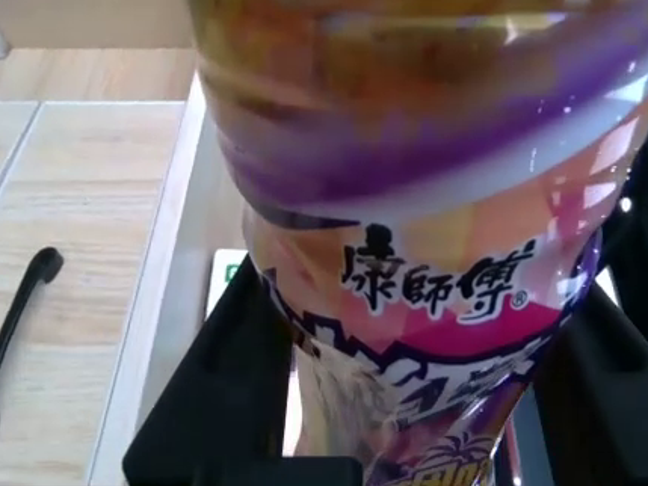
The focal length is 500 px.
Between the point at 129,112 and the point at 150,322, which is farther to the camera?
the point at 129,112

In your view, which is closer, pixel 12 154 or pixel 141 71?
pixel 12 154

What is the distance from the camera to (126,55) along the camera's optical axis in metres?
1.395

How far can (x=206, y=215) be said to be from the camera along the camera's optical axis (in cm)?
39.7

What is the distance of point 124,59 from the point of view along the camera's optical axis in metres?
1.378

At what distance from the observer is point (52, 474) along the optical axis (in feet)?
0.844

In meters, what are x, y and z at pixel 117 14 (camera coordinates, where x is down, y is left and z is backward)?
(-0.564, 0.506, -1.265)

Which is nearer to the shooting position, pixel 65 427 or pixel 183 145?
pixel 65 427

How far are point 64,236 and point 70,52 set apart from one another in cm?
122.5

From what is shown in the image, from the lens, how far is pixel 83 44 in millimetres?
1331

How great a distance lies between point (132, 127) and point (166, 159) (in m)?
0.051

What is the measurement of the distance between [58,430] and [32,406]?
0.023m

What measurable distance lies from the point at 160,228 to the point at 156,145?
0.256 feet

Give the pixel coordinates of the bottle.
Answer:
(440, 153)

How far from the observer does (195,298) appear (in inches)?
14.52

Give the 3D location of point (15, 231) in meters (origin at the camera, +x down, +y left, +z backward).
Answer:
(-0.008, 0.205, -0.350)

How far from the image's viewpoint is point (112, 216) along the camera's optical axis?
345mm

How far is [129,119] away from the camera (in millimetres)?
400
